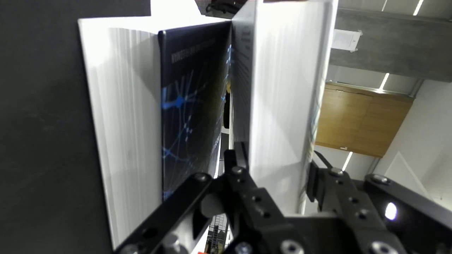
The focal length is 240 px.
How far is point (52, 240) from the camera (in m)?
0.140
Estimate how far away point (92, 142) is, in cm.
15.7
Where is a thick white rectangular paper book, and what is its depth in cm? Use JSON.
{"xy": [164, 60], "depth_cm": 12.4}
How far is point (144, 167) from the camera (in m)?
0.165
